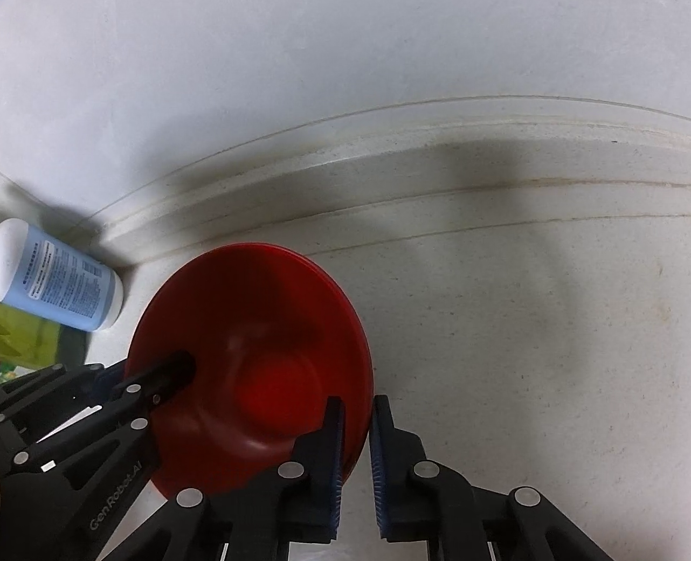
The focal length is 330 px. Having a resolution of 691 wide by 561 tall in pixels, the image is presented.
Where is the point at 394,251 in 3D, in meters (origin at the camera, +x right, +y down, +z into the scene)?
(0.027, -0.017, 0.185)

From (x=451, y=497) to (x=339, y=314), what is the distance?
0.251 ft

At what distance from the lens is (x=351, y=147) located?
166 mm

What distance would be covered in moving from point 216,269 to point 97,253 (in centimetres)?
16.5

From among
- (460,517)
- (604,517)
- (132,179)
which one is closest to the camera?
(460,517)

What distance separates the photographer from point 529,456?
126mm

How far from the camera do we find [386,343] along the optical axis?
167mm

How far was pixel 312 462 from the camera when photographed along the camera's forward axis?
79mm

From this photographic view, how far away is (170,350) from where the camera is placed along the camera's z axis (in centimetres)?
14.4

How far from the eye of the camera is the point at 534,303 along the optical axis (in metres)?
0.155

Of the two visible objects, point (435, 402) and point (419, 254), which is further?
point (419, 254)

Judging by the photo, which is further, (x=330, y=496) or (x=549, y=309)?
(x=549, y=309)

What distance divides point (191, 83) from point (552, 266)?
0.207 m

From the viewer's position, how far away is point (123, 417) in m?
0.098

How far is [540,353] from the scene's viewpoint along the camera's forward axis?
14.4 cm

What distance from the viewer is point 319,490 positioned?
6.9 centimetres

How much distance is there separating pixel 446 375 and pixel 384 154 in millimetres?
116

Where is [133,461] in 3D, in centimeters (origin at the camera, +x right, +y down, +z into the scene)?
(-6.8, 5.4, 7.7)

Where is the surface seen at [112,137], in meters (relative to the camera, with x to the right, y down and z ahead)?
(-0.128, -0.083, 0.137)

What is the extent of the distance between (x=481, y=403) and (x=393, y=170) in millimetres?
130

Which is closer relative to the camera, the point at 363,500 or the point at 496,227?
the point at 363,500

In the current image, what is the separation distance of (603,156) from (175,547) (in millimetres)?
255

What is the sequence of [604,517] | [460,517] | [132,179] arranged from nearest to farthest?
[460,517]
[604,517]
[132,179]
